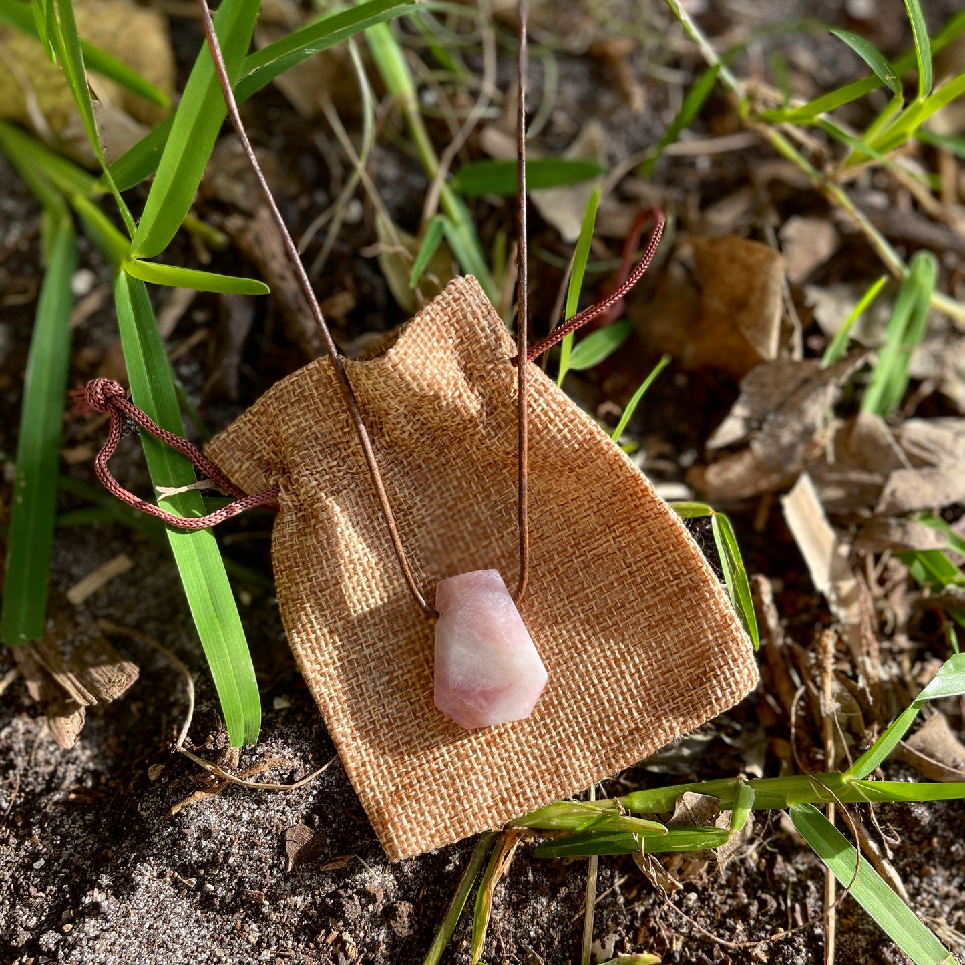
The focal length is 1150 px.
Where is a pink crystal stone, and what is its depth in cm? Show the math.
Pixel: (483, 652)
Opposite edges: (466, 573), (497, 722)
Span in the image = sqrt((497 - 466)^2 + (722 - 573)^2) = 152 px
Real span: about 2.5 cm
Distance from the camera = focal length * real span / span in the image = 1150 * 2.5 / 152 = 18.9 cm
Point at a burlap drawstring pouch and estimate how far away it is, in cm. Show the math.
Pixel: (451, 524)
Opposite edges: (321, 360), (616, 770)
Span in the image = sqrt((616 - 321)^2 + (770 - 360)^2) = 505 px
Real span: about 8.7 cm
Distance from the camera = focal length * real span / span in the image = 1150 * 8.7 / 505 = 19.8 cm
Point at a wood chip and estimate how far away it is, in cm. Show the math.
Pixel: (99, 578)
Opposite edges: (69, 600), (129, 557)
Span in the image = sqrt((129 - 69)^2 + (600 - 557)^2) = 74 px
Real span: about 1.5 cm
Distance from the camera = focal length * real span / span in the image = 1150 * 1.5 / 74 = 23.3 cm
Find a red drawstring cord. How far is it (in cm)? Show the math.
Pixel: (118, 411)
Opposite edges: (103, 483), (648, 266)
Span in the image = sqrt((648 - 103)^2 + (483 - 266)^2) = 587 px
Real span: about 10.1 cm
Distance from the camera = focal length * real span / span in the image = 1150 * 10.1 / 587 = 19.8 cm
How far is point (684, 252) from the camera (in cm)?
25.0
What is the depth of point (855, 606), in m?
0.223
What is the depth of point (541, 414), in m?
0.198
